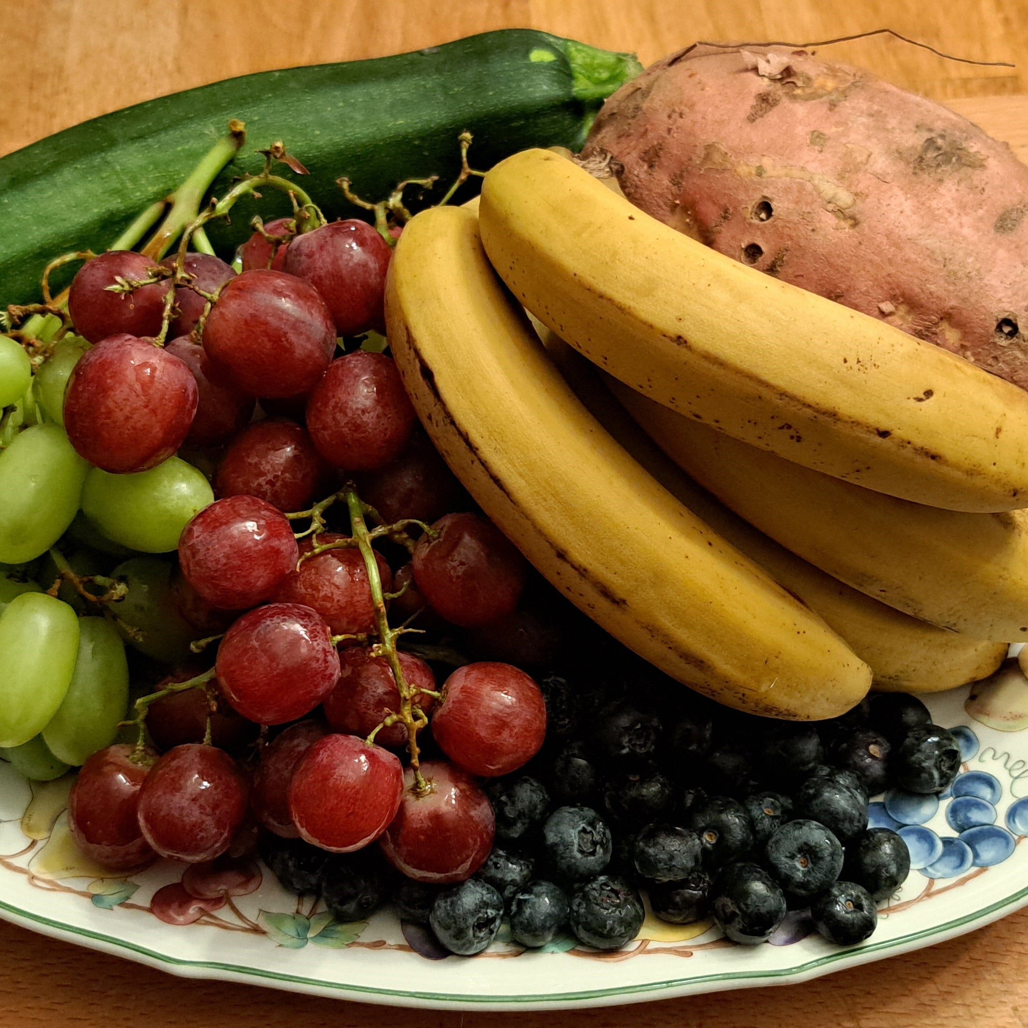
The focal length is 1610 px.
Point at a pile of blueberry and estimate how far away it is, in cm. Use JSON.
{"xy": [670, 822], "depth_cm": 35.1}
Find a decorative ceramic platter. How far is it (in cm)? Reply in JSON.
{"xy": [281, 940], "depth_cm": 34.1}
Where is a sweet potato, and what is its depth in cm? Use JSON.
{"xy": [895, 233], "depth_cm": 35.6}
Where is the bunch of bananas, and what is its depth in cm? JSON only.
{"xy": [727, 450], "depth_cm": 34.6}
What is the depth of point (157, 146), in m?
0.455
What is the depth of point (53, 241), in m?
0.441
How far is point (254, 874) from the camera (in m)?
0.352
